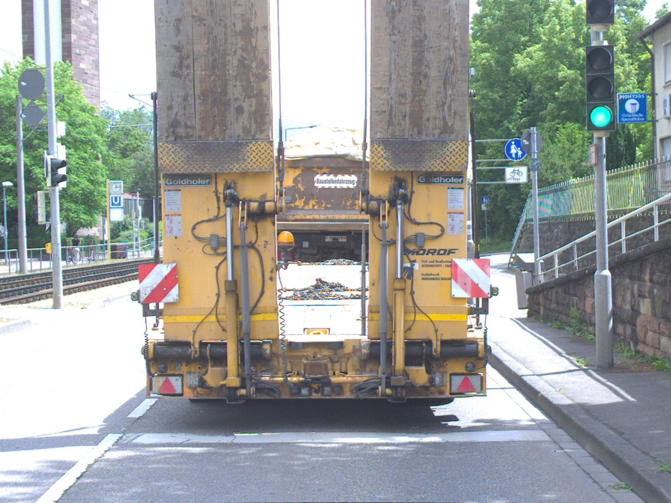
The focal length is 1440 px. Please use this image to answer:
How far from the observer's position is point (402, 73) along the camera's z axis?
10004 millimetres

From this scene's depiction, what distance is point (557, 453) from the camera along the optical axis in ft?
31.8

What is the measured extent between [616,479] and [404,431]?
7.70ft

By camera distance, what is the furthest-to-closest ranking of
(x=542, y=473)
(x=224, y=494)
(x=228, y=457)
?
1. (x=228, y=457)
2. (x=542, y=473)
3. (x=224, y=494)

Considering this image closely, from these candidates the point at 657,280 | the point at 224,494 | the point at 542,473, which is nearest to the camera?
the point at 224,494

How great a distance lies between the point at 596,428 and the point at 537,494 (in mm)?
1964

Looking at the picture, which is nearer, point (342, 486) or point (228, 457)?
point (342, 486)

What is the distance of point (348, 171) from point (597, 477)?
12897mm

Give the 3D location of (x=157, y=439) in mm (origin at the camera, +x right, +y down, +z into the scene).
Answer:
(-1299, 1358, 10467)

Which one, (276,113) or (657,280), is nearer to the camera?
(276,113)

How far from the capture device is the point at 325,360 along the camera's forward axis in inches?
410

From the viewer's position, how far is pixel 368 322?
11.0 m

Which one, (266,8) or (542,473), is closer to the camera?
(542,473)

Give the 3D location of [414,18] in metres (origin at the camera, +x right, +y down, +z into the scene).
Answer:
(0.55, -1.62, 10.07)

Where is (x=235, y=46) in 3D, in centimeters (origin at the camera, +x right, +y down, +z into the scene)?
(-69, -141, 995)

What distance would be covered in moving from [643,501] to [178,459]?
10.7 ft

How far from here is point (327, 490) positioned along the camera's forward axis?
844 centimetres

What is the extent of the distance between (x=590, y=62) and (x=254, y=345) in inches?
2367

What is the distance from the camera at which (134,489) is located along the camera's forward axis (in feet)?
27.7

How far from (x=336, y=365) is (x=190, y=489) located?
2.27m

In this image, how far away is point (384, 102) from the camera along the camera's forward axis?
396 inches

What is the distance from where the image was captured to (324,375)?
10541 millimetres

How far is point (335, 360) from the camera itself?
410 inches
